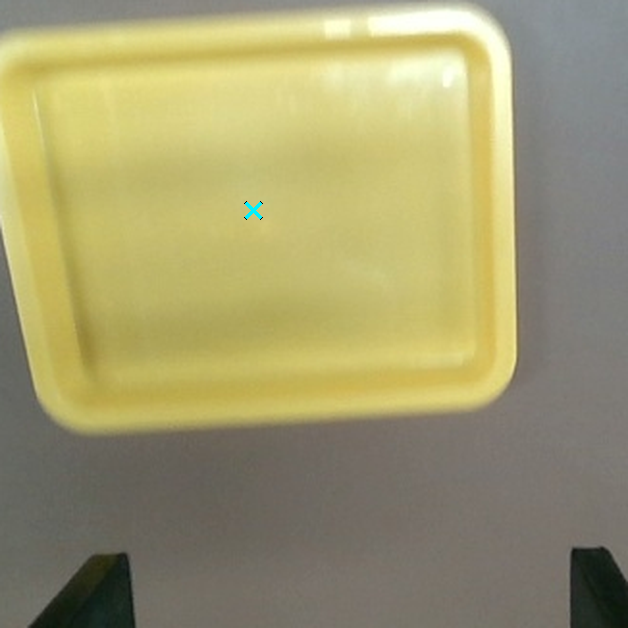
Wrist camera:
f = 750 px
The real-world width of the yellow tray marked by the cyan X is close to 333 mm.
